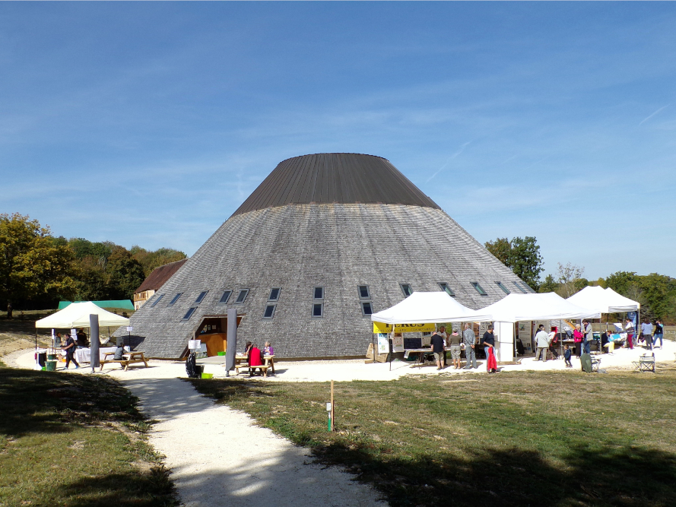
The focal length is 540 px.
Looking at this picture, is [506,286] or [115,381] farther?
[506,286]

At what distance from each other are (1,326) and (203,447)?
43.6m

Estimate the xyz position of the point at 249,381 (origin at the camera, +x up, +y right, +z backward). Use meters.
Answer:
(-5.15, -3.57, -21.46)

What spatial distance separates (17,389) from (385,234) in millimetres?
25642

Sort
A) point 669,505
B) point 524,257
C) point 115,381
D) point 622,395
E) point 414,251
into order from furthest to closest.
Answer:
point 524,257, point 414,251, point 115,381, point 622,395, point 669,505

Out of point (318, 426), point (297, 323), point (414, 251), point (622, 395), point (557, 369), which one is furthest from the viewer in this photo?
point (414, 251)

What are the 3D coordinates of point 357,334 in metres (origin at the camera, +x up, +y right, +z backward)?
(-4.51, 1.09, -29.80)

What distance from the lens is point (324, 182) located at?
4086 centimetres

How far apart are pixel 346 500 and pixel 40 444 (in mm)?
6253

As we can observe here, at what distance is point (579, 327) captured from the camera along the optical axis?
32.9 metres

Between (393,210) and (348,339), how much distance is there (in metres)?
13.3

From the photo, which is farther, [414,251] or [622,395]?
[414,251]

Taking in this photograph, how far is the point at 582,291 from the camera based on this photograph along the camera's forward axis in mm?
38437

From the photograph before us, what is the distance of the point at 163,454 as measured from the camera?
34.3 ft

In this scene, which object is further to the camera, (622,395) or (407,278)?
(407,278)

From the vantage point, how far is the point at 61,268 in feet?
176

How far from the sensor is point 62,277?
53.7 m

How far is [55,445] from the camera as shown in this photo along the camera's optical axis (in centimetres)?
1016

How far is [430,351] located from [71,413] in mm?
17910

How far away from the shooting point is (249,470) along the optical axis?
30.8 ft

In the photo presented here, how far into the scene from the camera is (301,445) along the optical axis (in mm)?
10976

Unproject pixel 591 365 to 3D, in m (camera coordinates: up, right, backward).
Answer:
(-5.03, 11.34, -24.34)

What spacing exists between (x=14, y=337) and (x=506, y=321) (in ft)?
122
